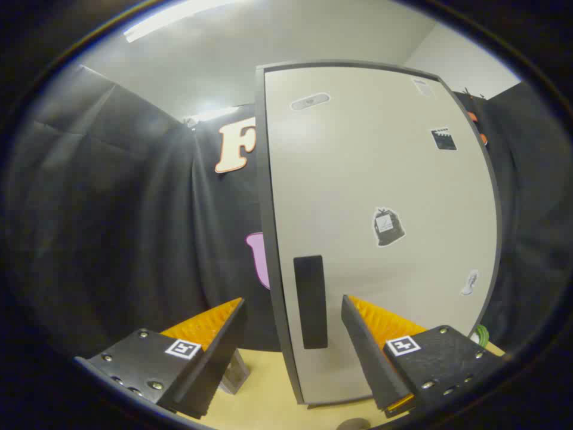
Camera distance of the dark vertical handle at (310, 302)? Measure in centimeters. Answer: 20.2 cm
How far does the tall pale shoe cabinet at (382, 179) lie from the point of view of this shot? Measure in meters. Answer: 0.194 m
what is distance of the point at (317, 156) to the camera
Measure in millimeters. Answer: 214 mm
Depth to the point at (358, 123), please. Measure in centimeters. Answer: 20.5 cm
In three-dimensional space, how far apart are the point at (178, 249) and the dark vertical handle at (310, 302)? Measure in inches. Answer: 31.2 in
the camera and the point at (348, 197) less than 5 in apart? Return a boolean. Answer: false
